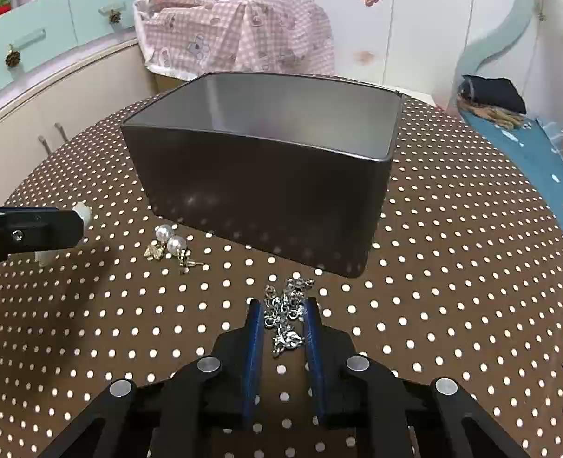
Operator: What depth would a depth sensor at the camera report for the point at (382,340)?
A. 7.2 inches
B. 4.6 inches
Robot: B
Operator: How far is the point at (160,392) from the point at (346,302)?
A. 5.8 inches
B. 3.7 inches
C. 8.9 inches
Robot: B
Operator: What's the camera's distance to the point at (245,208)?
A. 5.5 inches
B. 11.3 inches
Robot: A
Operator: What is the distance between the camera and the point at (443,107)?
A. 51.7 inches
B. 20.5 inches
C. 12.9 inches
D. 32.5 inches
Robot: A
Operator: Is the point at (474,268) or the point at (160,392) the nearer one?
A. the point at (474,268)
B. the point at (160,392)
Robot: B
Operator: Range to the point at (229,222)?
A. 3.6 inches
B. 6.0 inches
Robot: B
